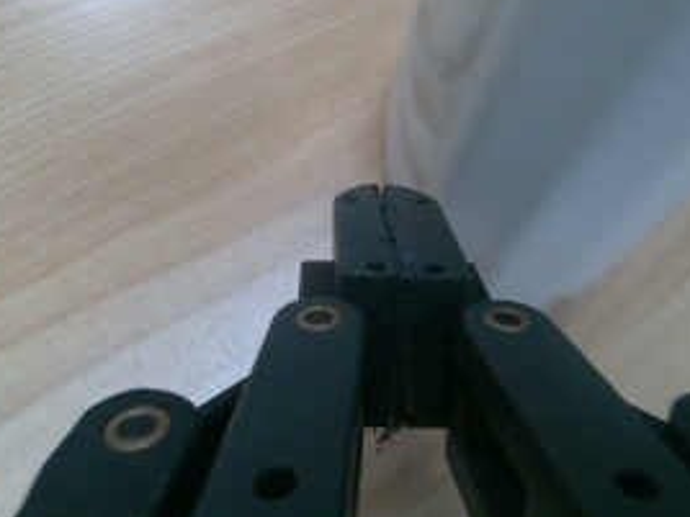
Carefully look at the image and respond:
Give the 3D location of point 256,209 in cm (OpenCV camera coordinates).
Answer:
(-2.2, -1.2, 13.6)

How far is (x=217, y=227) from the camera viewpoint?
133mm

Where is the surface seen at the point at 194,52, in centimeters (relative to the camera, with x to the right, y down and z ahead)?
(-4.2, -5.8, 15.5)

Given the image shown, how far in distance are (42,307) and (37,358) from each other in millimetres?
11

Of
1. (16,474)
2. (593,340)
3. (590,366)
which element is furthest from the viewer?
(593,340)

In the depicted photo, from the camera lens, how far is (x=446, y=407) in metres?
0.09

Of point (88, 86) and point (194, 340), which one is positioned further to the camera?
point (88, 86)

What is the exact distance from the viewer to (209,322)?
124mm

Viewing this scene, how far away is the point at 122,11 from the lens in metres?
0.16

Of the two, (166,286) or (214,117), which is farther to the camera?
(214,117)

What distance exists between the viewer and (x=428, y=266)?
0.09m

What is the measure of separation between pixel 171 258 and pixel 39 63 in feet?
0.23

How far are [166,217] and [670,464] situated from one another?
0.11 metres

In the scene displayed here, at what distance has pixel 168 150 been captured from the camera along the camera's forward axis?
0.463 feet

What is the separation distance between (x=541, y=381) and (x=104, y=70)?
0.14 meters

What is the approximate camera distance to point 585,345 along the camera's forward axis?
12.9 cm

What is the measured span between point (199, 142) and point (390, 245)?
73 mm

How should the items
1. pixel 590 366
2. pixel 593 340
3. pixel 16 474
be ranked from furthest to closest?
1. pixel 593 340
2. pixel 16 474
3. pixel 590 366

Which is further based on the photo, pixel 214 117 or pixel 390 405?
pixel 214 117

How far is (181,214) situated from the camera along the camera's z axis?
0.440ft

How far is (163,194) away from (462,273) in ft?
0.27

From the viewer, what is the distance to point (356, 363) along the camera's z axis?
0.07m

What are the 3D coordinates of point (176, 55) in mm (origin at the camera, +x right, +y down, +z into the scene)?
(-47, -57, 154)
